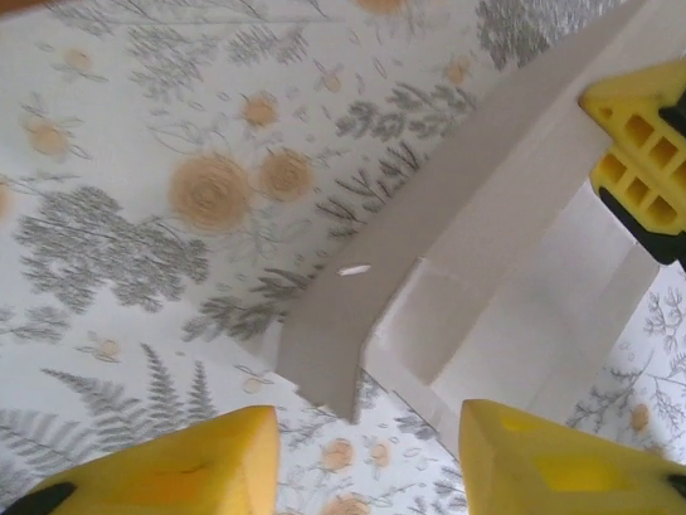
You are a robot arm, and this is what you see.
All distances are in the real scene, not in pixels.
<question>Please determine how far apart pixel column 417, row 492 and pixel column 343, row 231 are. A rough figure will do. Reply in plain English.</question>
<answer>Around 166 mm.</answer>
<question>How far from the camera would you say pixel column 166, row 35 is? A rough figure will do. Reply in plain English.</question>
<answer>It's 257 mm away.</answer>
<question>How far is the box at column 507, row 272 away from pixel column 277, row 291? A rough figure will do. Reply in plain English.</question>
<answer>It's about 148 mm.</answer>
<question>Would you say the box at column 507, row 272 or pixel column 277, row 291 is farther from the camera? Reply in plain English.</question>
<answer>Probably pixel column 277, row 291.</answer>
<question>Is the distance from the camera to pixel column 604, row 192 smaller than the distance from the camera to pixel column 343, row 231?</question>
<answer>yes</answer>
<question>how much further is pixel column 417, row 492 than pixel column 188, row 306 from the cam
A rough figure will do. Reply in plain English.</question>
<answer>44 mm.</answer>
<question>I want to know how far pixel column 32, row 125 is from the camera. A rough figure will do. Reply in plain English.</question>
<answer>It's 233 mm away.</answer>
